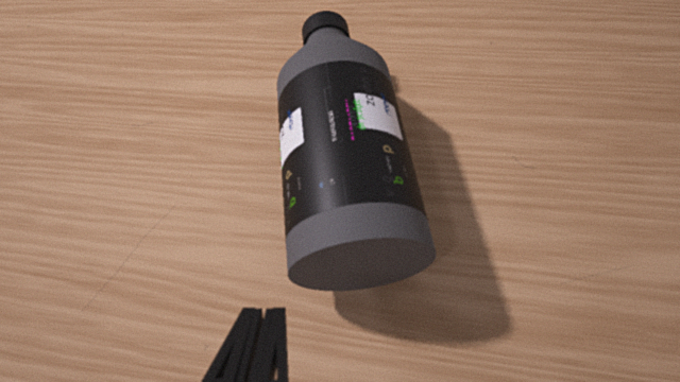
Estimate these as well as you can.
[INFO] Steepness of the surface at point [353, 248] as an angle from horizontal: 90°
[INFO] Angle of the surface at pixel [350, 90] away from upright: 77°
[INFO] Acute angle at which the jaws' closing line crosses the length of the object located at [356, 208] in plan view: 83°
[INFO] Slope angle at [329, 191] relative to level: 16°
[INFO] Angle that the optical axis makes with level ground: 60°
